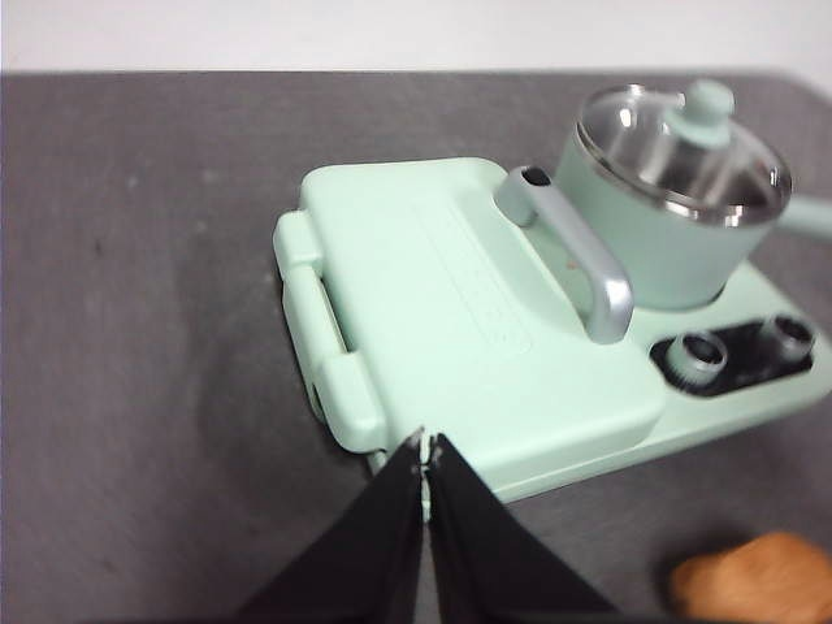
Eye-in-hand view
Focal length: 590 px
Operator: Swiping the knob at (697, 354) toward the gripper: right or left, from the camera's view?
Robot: left
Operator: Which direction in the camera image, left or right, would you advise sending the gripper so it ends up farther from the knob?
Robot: left
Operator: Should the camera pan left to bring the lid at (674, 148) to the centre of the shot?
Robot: no
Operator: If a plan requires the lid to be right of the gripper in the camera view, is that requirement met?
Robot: yes
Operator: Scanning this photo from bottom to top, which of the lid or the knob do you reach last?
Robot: the lid
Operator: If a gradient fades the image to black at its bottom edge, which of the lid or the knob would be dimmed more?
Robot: the knob
